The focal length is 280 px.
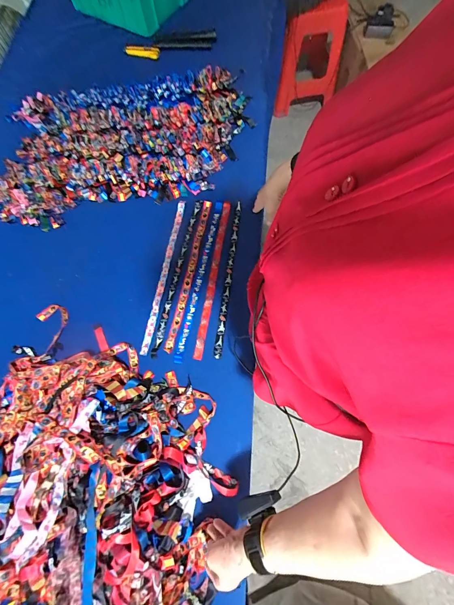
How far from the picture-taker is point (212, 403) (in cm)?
65.0

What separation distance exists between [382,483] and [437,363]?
0.120 meters

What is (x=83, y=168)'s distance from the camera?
0.856 m

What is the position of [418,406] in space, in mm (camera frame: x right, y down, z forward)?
(114, 62, 167)

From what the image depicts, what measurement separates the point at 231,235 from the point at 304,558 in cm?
67.9

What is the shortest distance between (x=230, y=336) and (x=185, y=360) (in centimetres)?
12.7

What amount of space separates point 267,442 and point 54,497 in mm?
942

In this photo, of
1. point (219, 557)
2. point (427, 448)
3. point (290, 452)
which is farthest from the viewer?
point (290, 452)

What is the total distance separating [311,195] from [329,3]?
215.3 centimetres

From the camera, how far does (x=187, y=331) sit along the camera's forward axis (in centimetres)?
71.4

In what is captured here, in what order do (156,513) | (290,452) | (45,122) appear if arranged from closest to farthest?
1. (156,513)
2. (45,122)
3. (290,452)

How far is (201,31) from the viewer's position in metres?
1.043

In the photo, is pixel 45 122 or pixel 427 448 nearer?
pixel 427 448

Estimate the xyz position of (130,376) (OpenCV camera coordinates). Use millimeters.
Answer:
(-227, 175, 659)

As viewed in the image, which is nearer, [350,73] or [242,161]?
[242,161]

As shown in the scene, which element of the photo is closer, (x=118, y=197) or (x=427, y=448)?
(x=427, y=448)

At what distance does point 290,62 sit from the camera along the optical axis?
5.409 ft

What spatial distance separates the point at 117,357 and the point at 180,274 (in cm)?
26.8

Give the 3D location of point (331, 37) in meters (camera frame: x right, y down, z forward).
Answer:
(0.647, -1.635, 1.726)

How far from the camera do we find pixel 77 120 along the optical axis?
0.930 m

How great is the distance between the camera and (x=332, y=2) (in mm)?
1595

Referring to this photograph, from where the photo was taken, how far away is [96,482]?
1.799 feet

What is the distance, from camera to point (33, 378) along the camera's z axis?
647 millimetres
